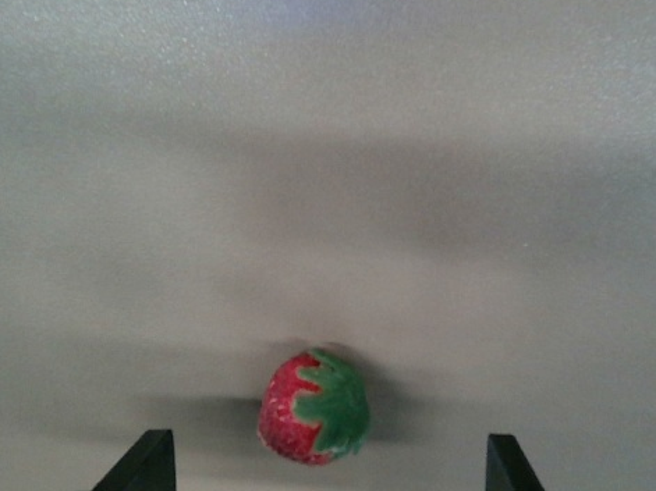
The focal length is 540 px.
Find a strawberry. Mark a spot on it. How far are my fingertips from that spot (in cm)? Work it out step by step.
Where the fingertips would meet: at (335, 444), depth: about 16.4 cm
Strawberry: at (314, 413), depth: about 14.1 cm
Forward = object depth - fingertip depth = 14.1 - 16.4 = -2.3 cm
Right of the fingertips: about -0.4 cm
Down from the fingertips: about -1.6 cm
Total distance = sqrt(forward^2 + right^2 + down^2) = sqrt((-2.3)^2 + (-0.4)^2 + (-1.6)^2) = 2.8 cm
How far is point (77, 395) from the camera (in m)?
0.16
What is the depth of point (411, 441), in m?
0.17
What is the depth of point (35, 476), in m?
0.17
